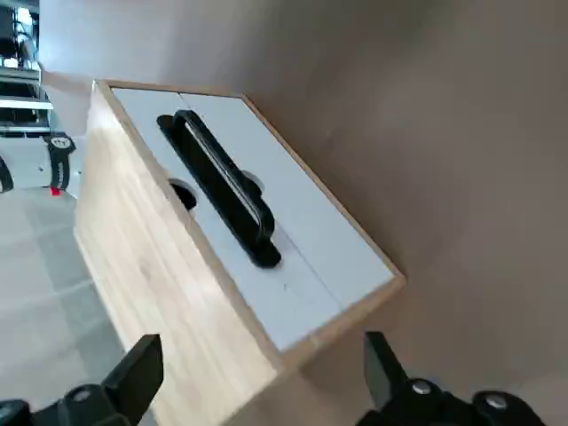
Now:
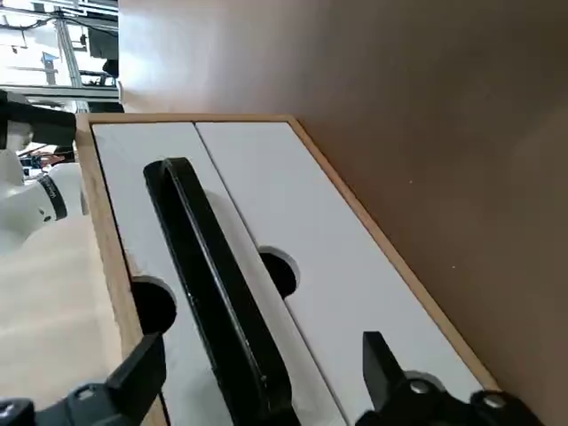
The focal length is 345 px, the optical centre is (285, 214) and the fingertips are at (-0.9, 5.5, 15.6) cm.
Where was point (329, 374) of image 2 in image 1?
[287, 230]
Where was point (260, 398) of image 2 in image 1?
[260, 227]
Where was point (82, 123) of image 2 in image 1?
[103, 87]
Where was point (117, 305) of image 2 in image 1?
[167, 192]
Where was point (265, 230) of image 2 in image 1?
[239, 161]
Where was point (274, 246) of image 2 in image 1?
[246, 170]
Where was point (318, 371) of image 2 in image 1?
[281, 230]
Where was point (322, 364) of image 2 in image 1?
[282, 226]
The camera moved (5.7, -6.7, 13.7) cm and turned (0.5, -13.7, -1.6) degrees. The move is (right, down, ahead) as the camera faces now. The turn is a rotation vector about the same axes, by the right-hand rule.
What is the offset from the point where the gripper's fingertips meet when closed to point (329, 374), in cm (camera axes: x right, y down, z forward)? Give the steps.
Same point in image 1: (287, 230)
Lens distortion: small
Without the rotation = (287, 230) rotated by (-0.5, 13.7, 1.6) degrees = (371, 235)
Parallax in y = 235 - 374 = -139 px
Pixels from centre = 235 - 214 = 21 px
Depth = (focal length · move down - pixels from centre · move ahead) / parallax = (345 · (-6.7) - 21 · 13.7) / (-139) = (-2311.5 - 287.7) / (-139) = -2599.2 / (-139) = 18.7 cm
Right of the camera = (x - centre x) · depth / focal length = (329 - 285) · 18.7 / 345 = 2.4 cm
Down from the camera = (y - centre y) · depth / focal length = (374 - 214) · 18.7 / 345 = 8.7 cm
Offset = (right, down, depth) - fingertips = (2.4, 8.7, 18.7) - (-0.9, 5.5, 15.6) = (3.3, 3.2, 3.1) cm
If I closed now, would that point be between the fingertips? no
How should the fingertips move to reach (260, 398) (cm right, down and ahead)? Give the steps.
Same point in image 1: (260, 227)
Lens distortion: small
Without the rotation = (260, 227) rotated by (-0.5, 13.7, 1.6) degrees = (343, 231)
Parallax in y = 231 - 398 = -167 px
Pixels from centre = 231 - 214 = 17 px
Depth = (focal length · move down - pixels from centre · move ahead) / parallax = (345 · (-6.7) - 17 · 13.7) / (-167) = (-2311.5 - 232.9) / (-167) = -2544.4 / (-167) = 15.2 cm
Right of the camera = (x - centre x) · depth / focal length = (260 - 285) · 15.2 / 345 = -1.1 cm
Down from the camera = (y - centre y) · depth / focal length = (398 - 214) · 15.2 / 345 = 8.1 cm
Offset = (right, down, depth) - fingertips = (-1.1, 8.1, 15.2) - (-0.9, 5.5, 15.6) = (-0.2, 2.6, -0.4) cm
If I closed now, would that point be between the fingertips? no
